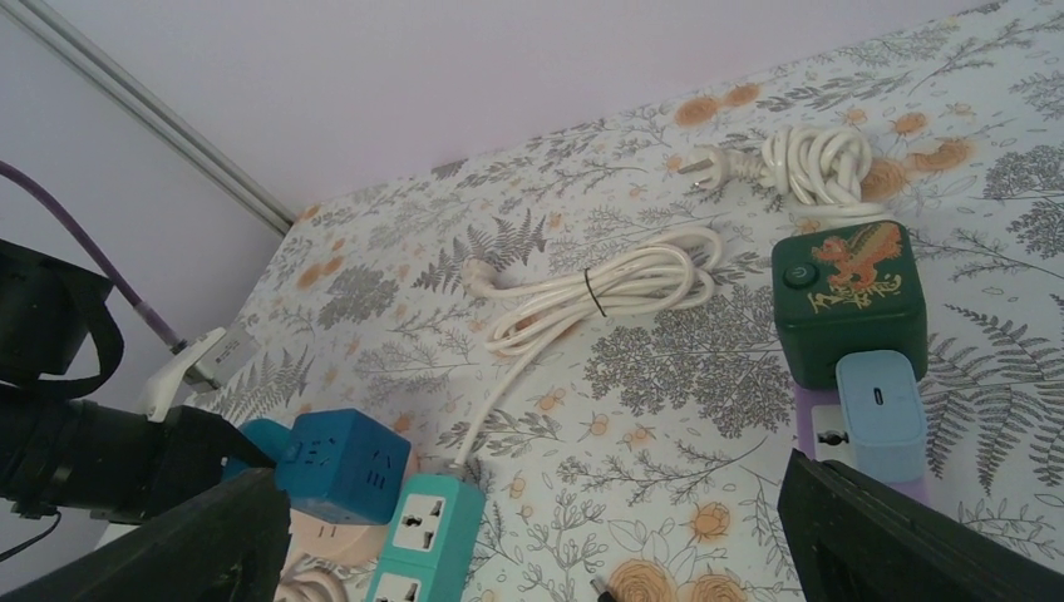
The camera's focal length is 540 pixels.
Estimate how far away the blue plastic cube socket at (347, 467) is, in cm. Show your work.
True span ~ 8.0 cm
Edge pixels: (287, 447), (401, 485)
Apparent span = sqrt((401 - 287)**2 + (485 - 447)**2) = 120 px
Depth = focal length * true span / apparent span = 540 * 8.0 / 120 = 36.0 cm
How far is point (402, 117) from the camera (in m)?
0.628
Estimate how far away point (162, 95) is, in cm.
68.4
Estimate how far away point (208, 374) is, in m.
0.349
